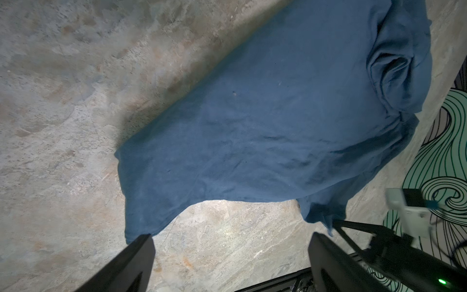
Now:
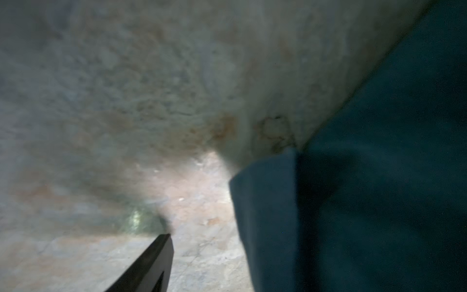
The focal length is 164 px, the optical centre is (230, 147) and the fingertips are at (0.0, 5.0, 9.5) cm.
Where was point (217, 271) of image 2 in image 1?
[192, 233]
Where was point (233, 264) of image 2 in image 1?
[201, 227]
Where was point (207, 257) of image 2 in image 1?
[184, 219]
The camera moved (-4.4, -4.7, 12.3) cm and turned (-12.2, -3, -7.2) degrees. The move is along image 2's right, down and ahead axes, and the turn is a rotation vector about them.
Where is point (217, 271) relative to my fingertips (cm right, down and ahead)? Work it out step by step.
Same point in image 1: (192, 233)
Lens distortion: small
Corrected for the turn = (192, 233) rotated by (12.2, 3, 7.2) degrees = (196, 188)
Parallax in y = 188 - 271 = -83 px
Pixels from centre = 188 - 147 = 41 px
Depth = (focal length × move down - pixels from centre × move ahead) / parallax = (164 × (-4.7) - 41 × 12.3) / (-83) = (-770.8 - 504.3) / (-83) = -1275.1 / (-83) = 15.4 cm
Right of the camera ≈ -1.2 cm
Down from the camera ≈ 10.9 cm
Offset = (right, down, depth) - fingertips = (-1.2, 10.9, 15.4) - (0.0, 5.0, 9.5) = (-1.2, 5.9, 5.9) cm
If I closed now, would that point be between the fingertips? no
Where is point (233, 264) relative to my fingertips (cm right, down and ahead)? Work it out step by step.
Same point in image 1: (201, 227)
Lens distortion: small
Corrected for the turn = (201, 227) rotated by (12.2, 3, 7.2) degrees = (205, 184)
Parallax in y = 184 - 264 = -80 px
Pixels from centre = 184 - 147 = 37 px
Depth = (focal length × move down - pixels from centre × move ahead) / parallax = (164 × (-4.7) - 37 × 12.3) / (-80) = (-770.8 - 455.1) / (-80) = -1225.9 / (-80) = 15.3 cm
Right of the camera ≈ 0.3 cm
Down from the camera ≈ 10.1 cm
Offset = (right, down, depth) - fingertips = (0.3, 10.1, 15.3) - (0.0, 5.0, 9.5) = (0.3, 5.1, 5.8) cm
If I closed now, would that point be between the fingertips? no
